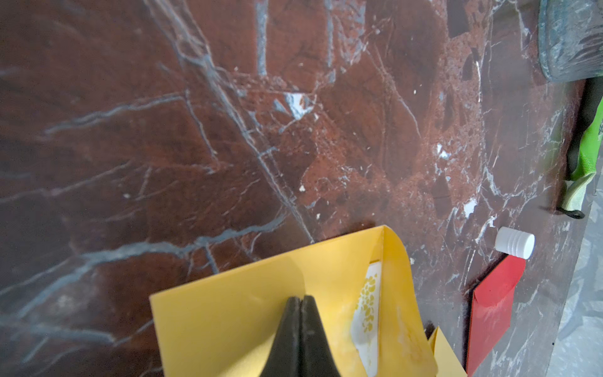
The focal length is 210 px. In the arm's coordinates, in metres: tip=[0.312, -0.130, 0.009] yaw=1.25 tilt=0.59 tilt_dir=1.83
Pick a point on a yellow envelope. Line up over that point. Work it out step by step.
Yellow envelope: pixel (245, 310)
Going straight down, the gripper lands at: (295, 300)
Error right in the picture ≈ -0.024 m
Error up in the picture ≈ 0.006 m, ignoring height (the point only appears below the landing spot because of the viewpoint)
Picture right, in the arm's axes = (cos(yaw), sin(yaw)) = (cos(1.25), sin(1.25)) = (0.315, 0.949)
Picture up, in the arm's axes = (-sin(yaw), cos(yaw)) = (-0.949, 0.315)
Move = error right × picture right + error up × picture up = -0.024 × (0.315, 0.949) + 0.006 × (-0.949, 0.315) = (-0.013, -0.021) m
Goal = tip + move = (0.312, -0.130) + (-0.013, -0.021) = (0.299, -0.151) m
Length of the move = √((-0.013)² + (-0.021)²) = 0.025 m
Already lined up (within 0.02 m)? 0.025 ≥ 0.02, so no
